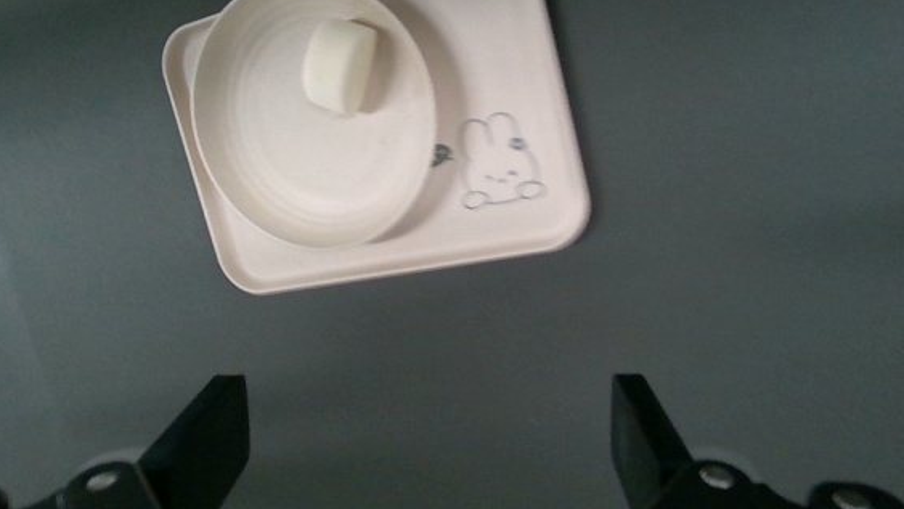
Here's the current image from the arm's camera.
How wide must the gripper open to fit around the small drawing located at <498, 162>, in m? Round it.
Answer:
0.05 metres
